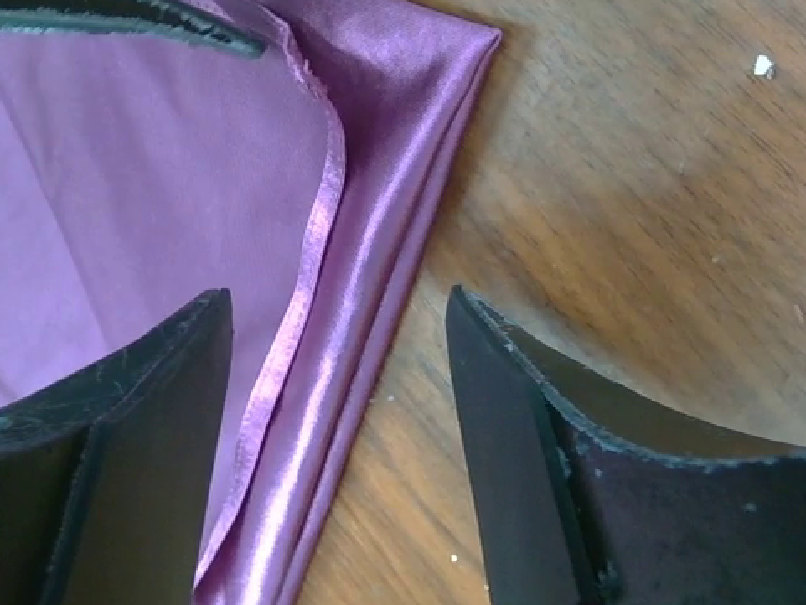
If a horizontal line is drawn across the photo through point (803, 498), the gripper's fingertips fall above it.
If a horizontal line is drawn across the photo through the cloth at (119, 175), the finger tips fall below it.
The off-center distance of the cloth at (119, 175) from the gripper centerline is 7.9 centimetres left.
